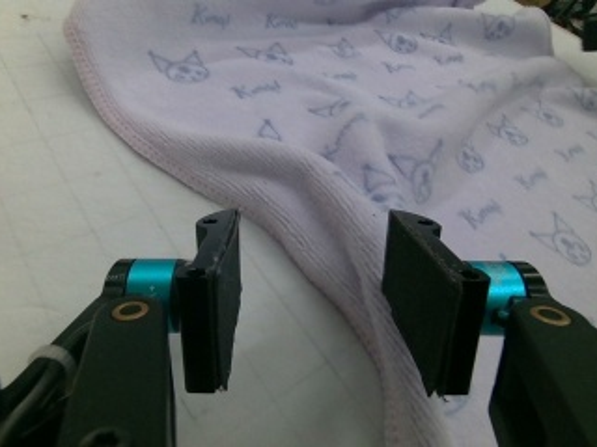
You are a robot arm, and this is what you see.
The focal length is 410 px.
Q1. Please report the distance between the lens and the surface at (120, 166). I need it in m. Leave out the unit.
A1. 0.144

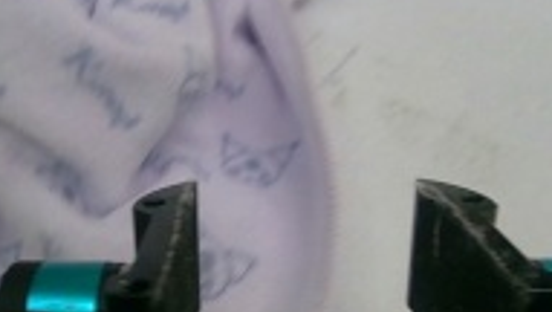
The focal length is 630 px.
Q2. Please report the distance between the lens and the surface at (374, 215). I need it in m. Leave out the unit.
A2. 0.208

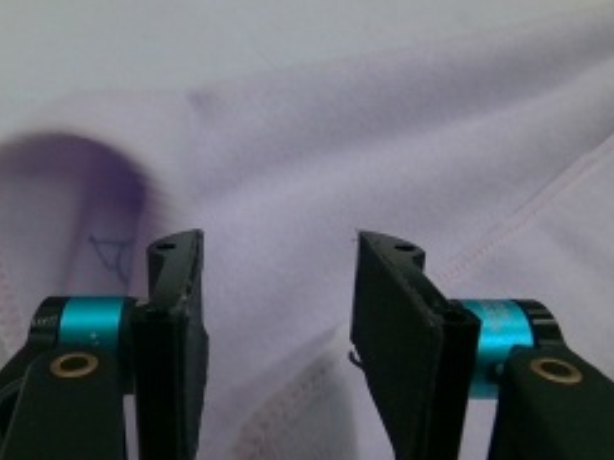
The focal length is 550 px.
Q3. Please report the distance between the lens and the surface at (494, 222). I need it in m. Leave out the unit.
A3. 0.214

